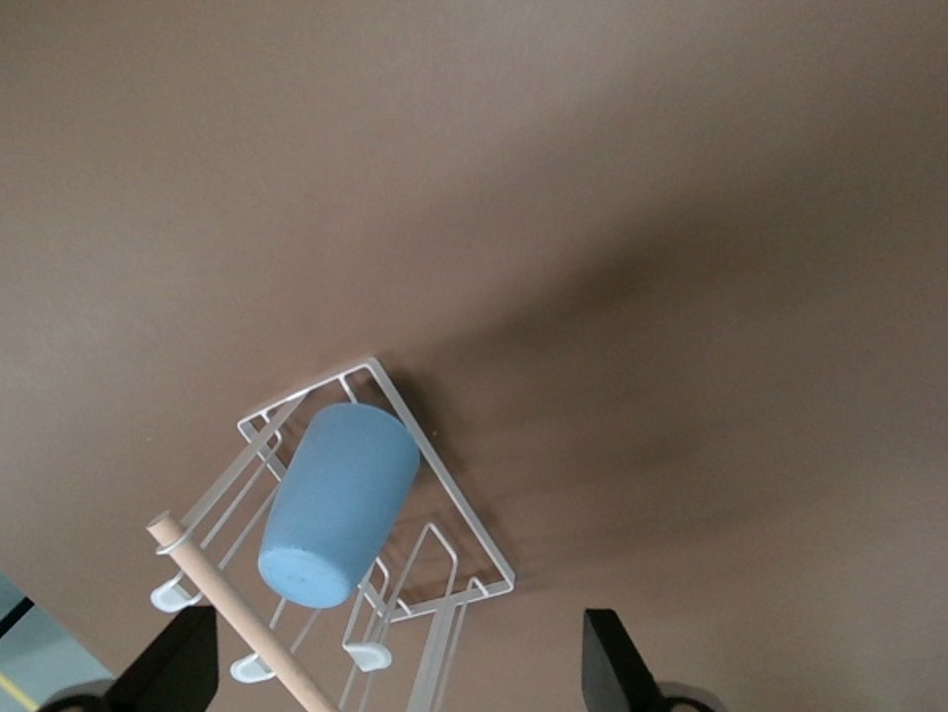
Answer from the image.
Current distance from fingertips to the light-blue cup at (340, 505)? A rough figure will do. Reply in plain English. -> The straight-line distance between the gripper tips and the light-blue cup at (340, 505) is 18 centimeters.
